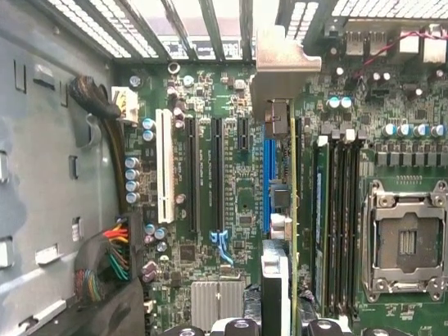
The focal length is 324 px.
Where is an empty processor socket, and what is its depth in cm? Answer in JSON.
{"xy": [407, 237], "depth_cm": 26.7}
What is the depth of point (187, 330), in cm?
10.1
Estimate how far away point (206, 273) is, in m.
0.27
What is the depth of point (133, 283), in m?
0.23
